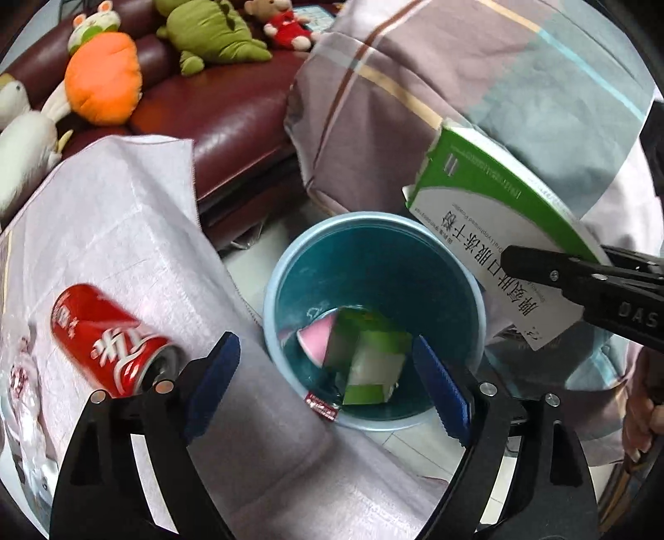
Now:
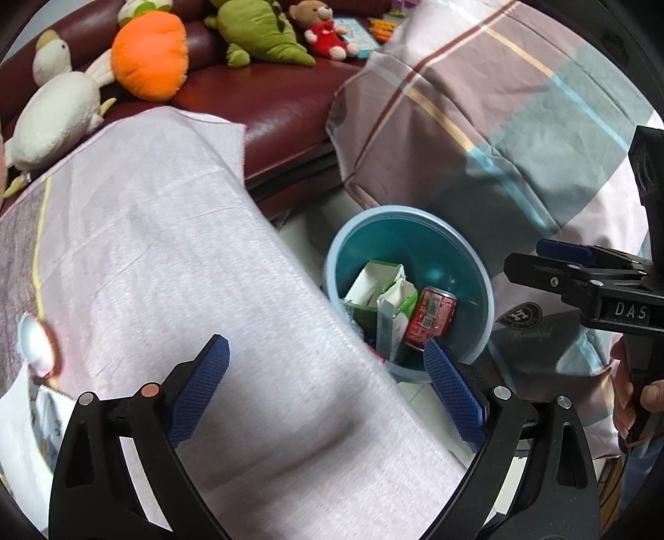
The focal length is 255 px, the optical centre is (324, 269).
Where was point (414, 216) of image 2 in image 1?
[385, 223]
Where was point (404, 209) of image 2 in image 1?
[370, 217]
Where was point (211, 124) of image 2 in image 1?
[157, 146]
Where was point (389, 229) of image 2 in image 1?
[356, 242]
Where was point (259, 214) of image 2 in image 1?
[178, 260]
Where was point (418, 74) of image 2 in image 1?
[371, 47]
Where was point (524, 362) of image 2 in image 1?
[529, 373]
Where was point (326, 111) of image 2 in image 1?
[284, 108]
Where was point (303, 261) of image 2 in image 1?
hidden
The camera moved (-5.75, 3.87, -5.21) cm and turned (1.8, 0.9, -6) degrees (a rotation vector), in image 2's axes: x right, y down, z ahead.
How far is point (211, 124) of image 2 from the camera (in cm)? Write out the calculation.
Match in image 1: (157, 146)
Lens distortion: too large to triangulate
Estimated depth ≈ 37.5 cm
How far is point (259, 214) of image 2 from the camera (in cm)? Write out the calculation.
Match in image 1: (178, 260)
Lens distortion: too large to triangulate
Estimated depth ≈ 23.3 cm
